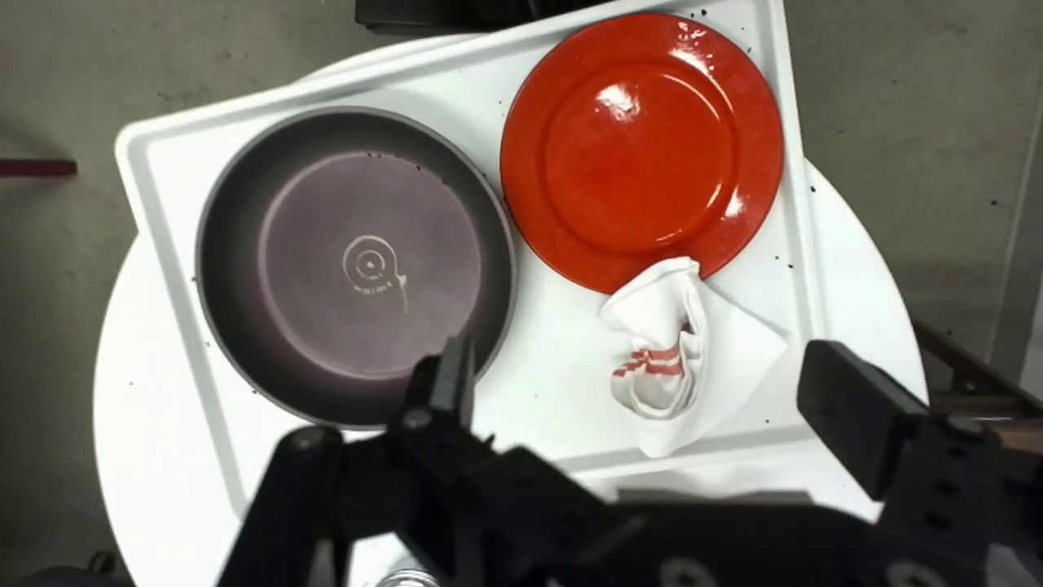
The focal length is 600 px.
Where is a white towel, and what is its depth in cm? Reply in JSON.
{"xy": [704, 349], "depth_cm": 52.2}
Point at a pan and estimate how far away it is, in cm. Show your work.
Pixel: (356, 249)
Edge pixels: (216, 337), (489, 187)
Size in the image = sqrt((489 - 216)^2 + (337 - 187)^2) = 311 px
True size ≈ 30.9 cm
Distance = focal length * true size / size in the image = 600 * 30.9 / 311 = 59.6 cm
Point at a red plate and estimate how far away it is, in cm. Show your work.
Pixel: (642, 147)
Edge pixels: (501, 171), (781, 130)
Size in the image = sqrt((781 - 501)^2 + (171 - 130)^2) = 283 px
True size ≈ 25.2 cm
Distance = focal length * true size / size in the image = 600 * 25.2 / 283 = 53.4 cm
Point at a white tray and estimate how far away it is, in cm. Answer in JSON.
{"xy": [544, 406], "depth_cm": 62.9}
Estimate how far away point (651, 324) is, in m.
0.546
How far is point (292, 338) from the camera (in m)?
0.629
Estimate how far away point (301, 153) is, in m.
0.572
